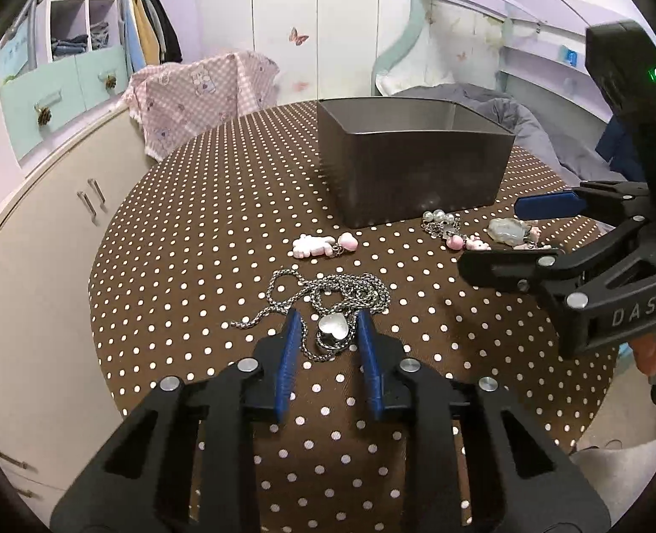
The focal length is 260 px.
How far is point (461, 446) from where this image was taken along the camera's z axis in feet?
0.27

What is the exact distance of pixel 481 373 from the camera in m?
0.10

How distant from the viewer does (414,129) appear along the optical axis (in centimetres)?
22.1

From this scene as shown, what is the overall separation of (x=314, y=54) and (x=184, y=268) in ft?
5.55

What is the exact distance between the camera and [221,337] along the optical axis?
12.3 centimetres

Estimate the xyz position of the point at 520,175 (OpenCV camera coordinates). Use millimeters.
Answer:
(232, -106, 238)

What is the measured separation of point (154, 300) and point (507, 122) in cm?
127.3

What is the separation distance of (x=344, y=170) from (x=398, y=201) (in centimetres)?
4.4

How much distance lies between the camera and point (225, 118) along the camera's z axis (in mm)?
826

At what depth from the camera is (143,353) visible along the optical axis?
0.372 feet

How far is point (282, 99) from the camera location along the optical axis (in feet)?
4.66

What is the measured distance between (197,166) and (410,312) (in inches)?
10.48

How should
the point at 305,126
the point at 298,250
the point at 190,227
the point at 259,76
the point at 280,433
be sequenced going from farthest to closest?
the point at 259,76 > the point at 305,126 > the point at 190,227 > the point at 298,250 > the point at 280,433

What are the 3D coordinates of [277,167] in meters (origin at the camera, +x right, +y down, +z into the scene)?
(-0.049, -0.095, 0.237)

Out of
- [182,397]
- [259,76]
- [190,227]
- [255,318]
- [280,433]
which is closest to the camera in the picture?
[182,397]

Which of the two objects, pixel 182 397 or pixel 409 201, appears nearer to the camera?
pixel 182 397

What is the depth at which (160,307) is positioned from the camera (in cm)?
13.4

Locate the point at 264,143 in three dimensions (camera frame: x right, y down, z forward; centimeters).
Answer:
(-7.7, -14.7, 28.4)

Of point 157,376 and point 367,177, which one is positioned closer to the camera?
point 157,376

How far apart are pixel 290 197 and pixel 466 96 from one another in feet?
5.18

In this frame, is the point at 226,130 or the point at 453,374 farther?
the point at 226,130

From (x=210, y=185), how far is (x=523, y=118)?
1.12 meters

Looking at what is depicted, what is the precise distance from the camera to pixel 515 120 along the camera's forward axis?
742mm
